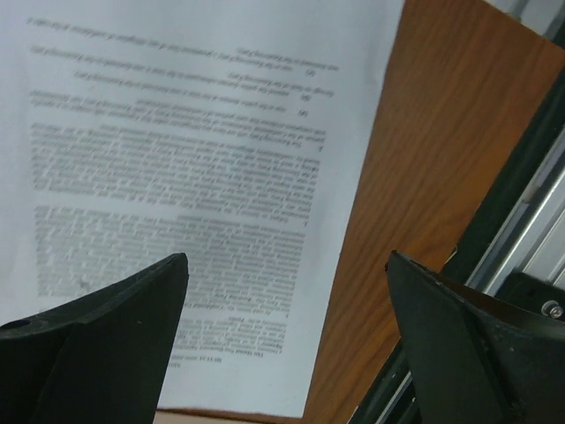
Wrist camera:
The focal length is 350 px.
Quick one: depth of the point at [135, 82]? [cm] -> 19.0cm
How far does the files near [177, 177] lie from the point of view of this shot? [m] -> 0.208m
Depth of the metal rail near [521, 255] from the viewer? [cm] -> 25.3cm
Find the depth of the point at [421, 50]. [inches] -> 7.9in
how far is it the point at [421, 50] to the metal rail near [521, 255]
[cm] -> 16.5cm
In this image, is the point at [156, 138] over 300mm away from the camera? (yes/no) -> no
